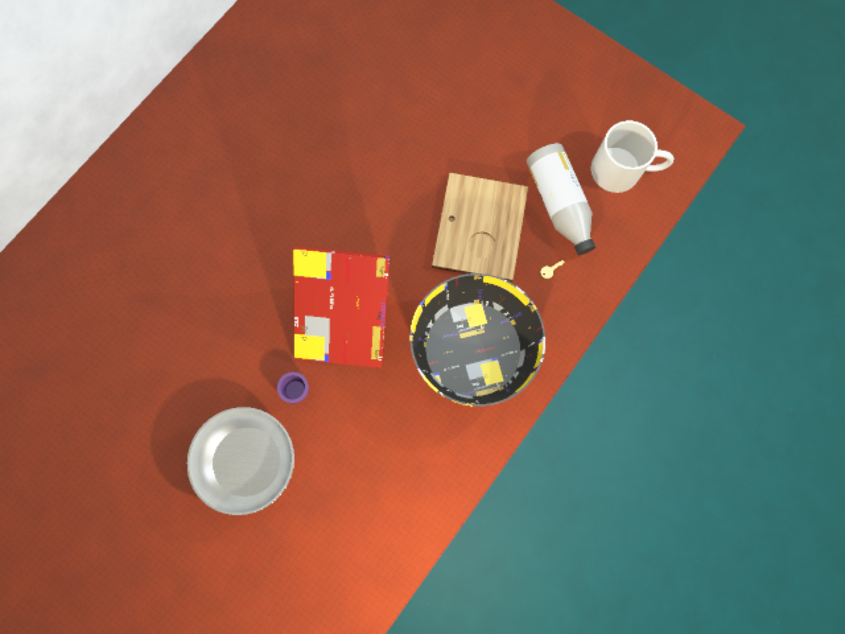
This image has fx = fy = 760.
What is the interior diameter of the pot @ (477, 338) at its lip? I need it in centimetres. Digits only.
18.8
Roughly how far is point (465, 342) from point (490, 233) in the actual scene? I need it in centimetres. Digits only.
17.9
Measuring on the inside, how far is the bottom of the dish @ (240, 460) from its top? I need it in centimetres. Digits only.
4.0
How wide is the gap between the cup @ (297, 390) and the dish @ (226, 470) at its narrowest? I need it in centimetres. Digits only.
2.8
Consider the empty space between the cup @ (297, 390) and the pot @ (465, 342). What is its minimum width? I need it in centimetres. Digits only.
16.1
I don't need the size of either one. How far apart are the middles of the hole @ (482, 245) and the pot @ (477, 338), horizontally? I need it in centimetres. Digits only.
16.5
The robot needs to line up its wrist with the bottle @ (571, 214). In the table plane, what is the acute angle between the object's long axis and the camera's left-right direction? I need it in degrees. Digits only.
70
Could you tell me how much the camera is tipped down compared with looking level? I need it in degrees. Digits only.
76
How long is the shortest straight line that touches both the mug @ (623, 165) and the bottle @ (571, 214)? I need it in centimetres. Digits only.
3.9
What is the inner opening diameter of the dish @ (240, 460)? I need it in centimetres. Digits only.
14.4
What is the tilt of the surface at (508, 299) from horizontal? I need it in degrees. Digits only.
74
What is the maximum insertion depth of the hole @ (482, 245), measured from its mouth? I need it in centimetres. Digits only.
0.6
